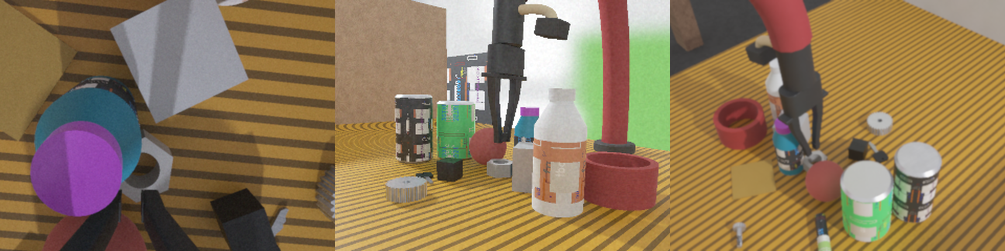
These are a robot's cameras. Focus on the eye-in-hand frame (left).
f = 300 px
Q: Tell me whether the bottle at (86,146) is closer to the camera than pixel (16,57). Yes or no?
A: Yes
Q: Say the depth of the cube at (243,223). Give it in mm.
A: 205 mm
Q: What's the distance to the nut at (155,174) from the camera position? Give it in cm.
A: 20.6 cm
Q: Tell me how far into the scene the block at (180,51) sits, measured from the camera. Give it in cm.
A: 14.3 cm
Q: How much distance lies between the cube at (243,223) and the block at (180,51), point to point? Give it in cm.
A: 12.2 cm
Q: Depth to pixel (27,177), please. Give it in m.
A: 0.207 m
